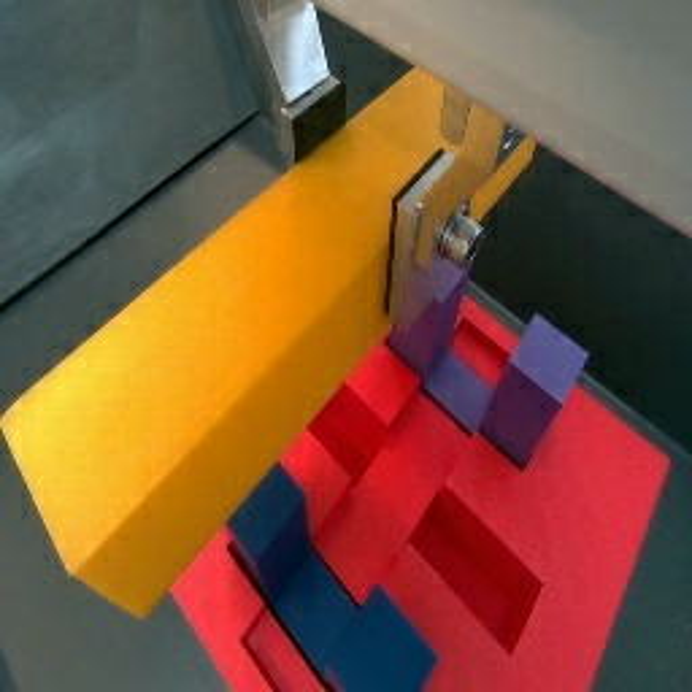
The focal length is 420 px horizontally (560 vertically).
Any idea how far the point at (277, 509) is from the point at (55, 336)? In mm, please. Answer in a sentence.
distance from the point at (277, 509) to the point at (55, 336) is roughly 280 millimeters
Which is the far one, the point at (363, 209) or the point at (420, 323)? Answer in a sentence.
As for the point at (363, 209) and the point at (420, 323), the farther away is the point at (420, 323).
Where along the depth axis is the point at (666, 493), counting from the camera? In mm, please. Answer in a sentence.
The range from the camera to the point at (666, 493) is 294 millimeters.
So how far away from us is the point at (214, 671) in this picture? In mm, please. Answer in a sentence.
The range from the camera to the point at (214, 671) is 248 millimeters.
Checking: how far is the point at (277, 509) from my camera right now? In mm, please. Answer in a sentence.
From the lens, the point at (277, 509) is about 179 millimeters away.
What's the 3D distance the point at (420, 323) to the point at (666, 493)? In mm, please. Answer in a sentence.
Measured point to point, the point at (420, 323) and the point at (666, 493) are 208 millimeters apart.
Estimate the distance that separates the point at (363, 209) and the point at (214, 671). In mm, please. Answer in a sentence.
From the point at (363, 209) to the point at (214, 671) it is 230 millimeters.
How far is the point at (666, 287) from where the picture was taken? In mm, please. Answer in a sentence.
The estimated depth of the point at (666, 287) from the camera is 277 millimeters.
